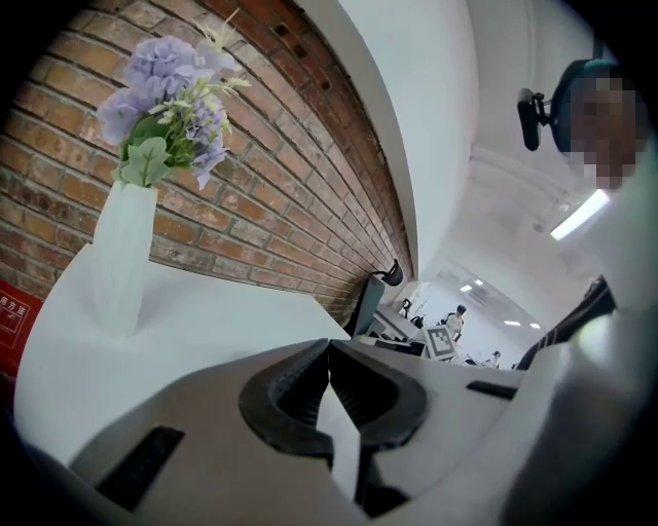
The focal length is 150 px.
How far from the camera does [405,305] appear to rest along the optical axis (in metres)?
2.547

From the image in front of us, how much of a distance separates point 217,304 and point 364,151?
69.4 centimetres

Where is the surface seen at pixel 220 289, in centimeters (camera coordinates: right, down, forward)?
(-30.2, 7.2, 37.7)

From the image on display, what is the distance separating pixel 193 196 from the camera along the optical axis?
26.7 cm

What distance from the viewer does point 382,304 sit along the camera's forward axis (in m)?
2.063

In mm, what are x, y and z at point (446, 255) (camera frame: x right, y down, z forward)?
(2250, -155, 2568)

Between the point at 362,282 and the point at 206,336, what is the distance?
1.041 m

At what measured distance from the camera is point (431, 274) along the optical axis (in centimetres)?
261.6

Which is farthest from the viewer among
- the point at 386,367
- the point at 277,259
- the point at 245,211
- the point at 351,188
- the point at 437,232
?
the point at 437,232

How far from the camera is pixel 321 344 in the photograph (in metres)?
0.099

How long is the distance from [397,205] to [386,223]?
0.444ft

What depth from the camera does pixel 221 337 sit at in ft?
0.849

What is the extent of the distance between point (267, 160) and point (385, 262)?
1168mm

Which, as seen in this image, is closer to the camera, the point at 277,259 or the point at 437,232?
the point at 277,259

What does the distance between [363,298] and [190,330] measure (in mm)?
851

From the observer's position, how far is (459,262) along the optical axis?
242.6 centimetres

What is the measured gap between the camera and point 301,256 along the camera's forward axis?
0.595 metres

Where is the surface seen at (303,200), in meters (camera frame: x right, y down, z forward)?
(-0.081, -0.200, 0.472)

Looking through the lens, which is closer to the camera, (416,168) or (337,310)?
(416,168)

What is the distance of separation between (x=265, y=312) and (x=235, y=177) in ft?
1.223

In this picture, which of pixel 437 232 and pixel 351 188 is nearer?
pixel 351 188

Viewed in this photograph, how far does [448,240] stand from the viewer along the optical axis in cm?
260.4

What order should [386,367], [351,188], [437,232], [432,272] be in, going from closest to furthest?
[386,367]
[351,188]
[437,232]
[432,272]
